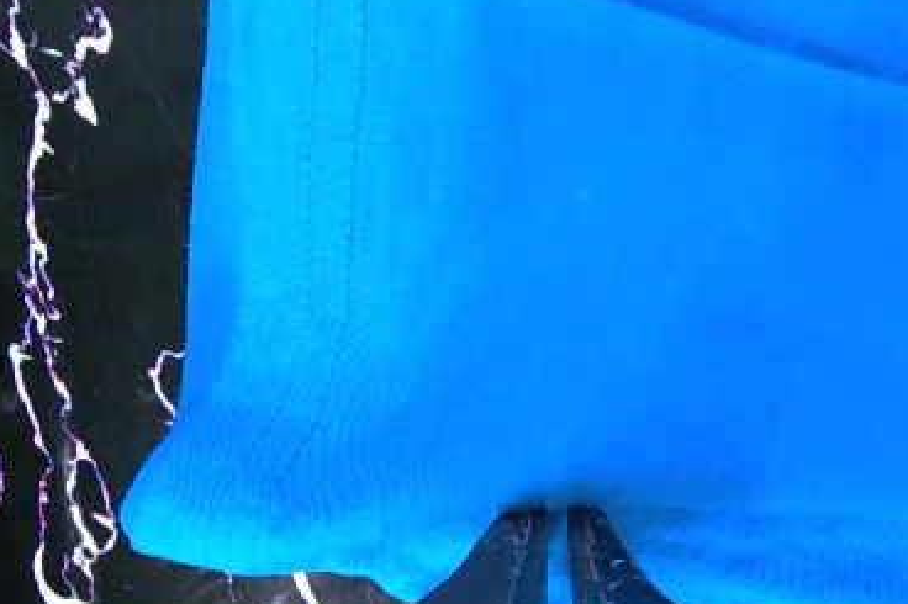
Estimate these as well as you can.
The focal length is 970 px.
Operator: Would a 4 centimeters advance of the TCP along its approach vector fall short of the blue cloth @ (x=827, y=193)?
(1) Yes
(2) No
Robot: (2) No
Operator: Test item: indicate whether the blue cloth is located left or right of the gripper.
(1) right
(2) left
Robot: (1) right
